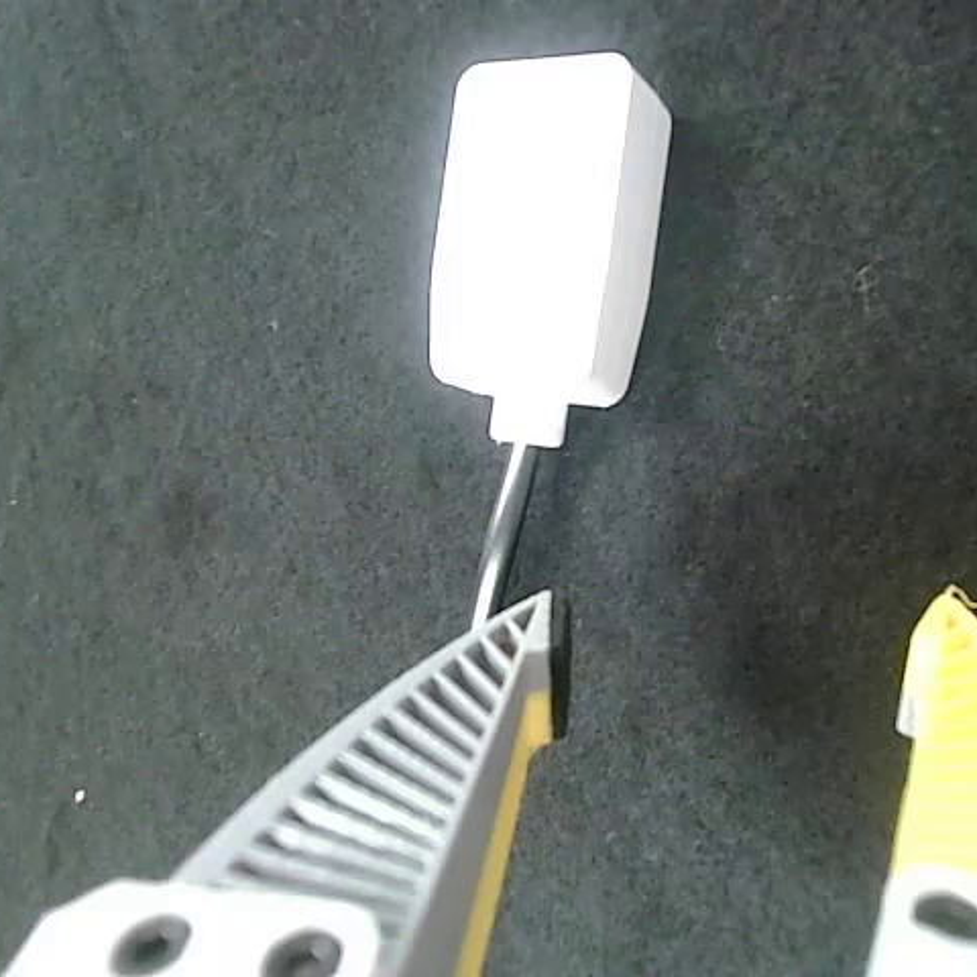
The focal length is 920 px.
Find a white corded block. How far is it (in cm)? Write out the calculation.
Location: (558, 141)
Opposite edges: (519, 443), (569, 56)
Size in pixels = sqrt((569 - 519)^2 + (443 - 56)^2) = 390 px
Physical size ≈ 5.8 cm
Distance from the camera = focal length * physical size / size in pixels = 920 * 5.8 / 390 = 13.7 cm
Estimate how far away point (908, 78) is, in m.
0.14
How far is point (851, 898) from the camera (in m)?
0.13
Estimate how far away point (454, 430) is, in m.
0.16
